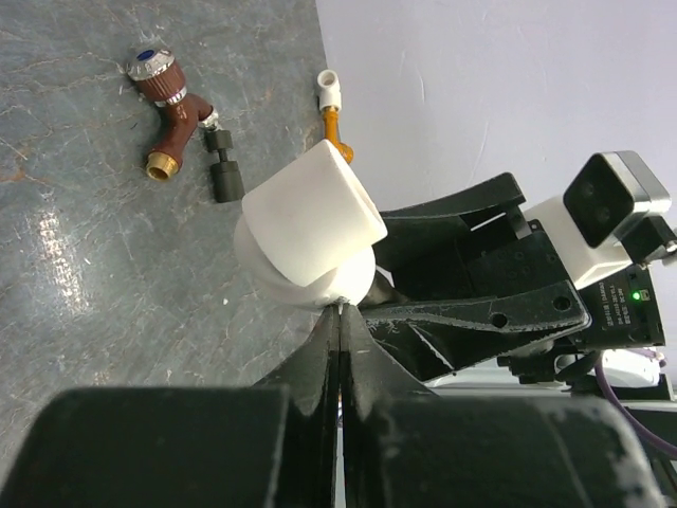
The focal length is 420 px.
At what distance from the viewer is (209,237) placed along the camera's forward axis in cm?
41.0

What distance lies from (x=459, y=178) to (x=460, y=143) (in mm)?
66

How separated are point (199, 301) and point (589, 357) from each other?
0.35 metres

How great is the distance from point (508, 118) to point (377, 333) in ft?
2.21

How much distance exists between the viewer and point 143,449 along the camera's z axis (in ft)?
0.10

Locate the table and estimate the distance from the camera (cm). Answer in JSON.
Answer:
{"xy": [54, 233], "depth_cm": 26.4}

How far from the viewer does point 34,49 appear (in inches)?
10.34

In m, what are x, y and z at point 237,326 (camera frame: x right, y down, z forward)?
(-0.113, 0.075, 0.438)

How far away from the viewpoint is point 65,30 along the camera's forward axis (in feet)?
0.93

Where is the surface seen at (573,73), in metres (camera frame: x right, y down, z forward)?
(0.392, -0.311, 0.701)

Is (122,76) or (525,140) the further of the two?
(525,140)

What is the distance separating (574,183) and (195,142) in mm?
331

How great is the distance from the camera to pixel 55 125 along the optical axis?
27.1cm

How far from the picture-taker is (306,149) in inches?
25.56

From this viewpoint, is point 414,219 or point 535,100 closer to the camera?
point 414,219

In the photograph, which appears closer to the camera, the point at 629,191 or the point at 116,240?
the point at 629,191

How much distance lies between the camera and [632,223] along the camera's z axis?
0.22 metres

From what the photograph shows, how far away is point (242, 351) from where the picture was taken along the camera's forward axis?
17.41 inches
